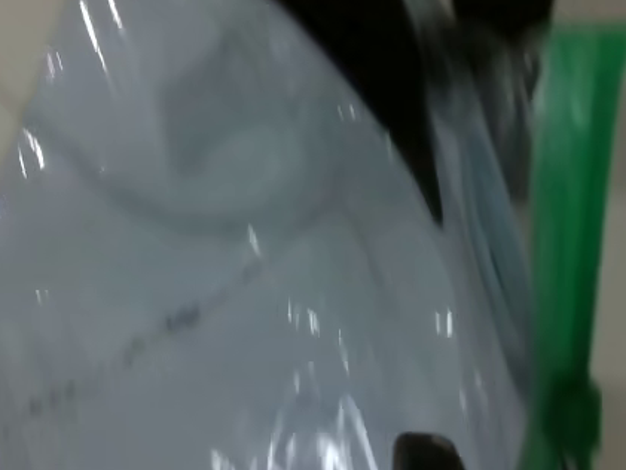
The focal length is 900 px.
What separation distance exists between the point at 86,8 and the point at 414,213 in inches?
5.00

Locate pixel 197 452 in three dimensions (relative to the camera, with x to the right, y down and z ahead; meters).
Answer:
(-0.033, 0.062, 0.255)

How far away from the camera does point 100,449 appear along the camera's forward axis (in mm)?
259

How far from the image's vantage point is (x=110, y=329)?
268 mm

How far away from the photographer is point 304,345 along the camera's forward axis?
258 millimetres

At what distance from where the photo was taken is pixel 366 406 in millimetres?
251

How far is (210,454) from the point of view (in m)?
0.254

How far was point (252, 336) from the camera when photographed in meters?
0.261

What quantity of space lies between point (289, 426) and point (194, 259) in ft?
0.188

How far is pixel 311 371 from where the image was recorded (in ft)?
0.839

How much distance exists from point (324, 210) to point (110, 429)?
0.294ft

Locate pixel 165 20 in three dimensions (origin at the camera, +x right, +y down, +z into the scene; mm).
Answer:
(-47, -69, 290)

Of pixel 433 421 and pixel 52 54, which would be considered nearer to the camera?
pixel 433 421

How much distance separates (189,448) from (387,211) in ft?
0.291

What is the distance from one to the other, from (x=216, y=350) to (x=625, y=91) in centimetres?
13.6

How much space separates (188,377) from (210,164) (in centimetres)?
6.5

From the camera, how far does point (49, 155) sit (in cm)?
28.4

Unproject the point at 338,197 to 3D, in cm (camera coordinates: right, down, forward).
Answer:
(0.7, -1.1, 26.9)

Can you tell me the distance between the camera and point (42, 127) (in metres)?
0.286
